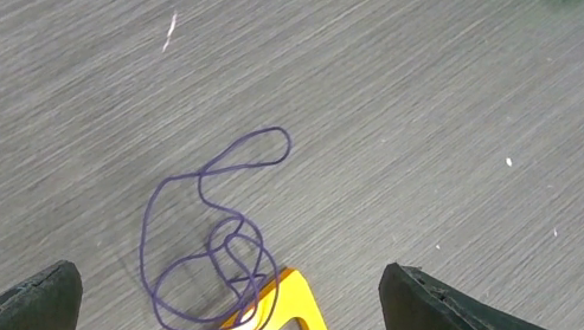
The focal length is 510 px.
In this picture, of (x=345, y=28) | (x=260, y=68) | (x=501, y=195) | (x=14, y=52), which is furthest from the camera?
(x=501, y=195)

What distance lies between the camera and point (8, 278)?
0.254m

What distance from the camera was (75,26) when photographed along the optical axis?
281 mm

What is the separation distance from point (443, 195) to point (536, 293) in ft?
0.325

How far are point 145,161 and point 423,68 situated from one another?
19.1 cm

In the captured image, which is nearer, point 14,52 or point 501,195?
point 14,52

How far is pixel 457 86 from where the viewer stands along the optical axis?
35.8 cm

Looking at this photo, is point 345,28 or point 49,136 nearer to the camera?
point 49,136

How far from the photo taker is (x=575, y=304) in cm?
37.1

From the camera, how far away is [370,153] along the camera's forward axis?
33.1 centimetres

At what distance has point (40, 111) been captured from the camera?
0.269 meters

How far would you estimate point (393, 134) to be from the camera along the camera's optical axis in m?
0.338

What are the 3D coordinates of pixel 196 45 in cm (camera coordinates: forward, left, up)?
(30.2, 5.7, 6.9)

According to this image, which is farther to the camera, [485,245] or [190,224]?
[485,245]

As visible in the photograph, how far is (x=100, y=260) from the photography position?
10.65 inches

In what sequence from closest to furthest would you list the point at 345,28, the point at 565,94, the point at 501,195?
1. the point at 345,28
2. the point at 501,195
3. the point at 565,94

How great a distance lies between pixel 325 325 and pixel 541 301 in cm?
16.9

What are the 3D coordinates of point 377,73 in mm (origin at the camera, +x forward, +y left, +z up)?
(339, -54, 57)

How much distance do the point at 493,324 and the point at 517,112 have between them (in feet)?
1.008

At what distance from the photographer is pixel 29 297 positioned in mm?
104

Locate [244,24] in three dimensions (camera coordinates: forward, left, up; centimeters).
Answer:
(31.3, 2.9, 8.4)

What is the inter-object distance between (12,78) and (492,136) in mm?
302

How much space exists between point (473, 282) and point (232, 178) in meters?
0.177
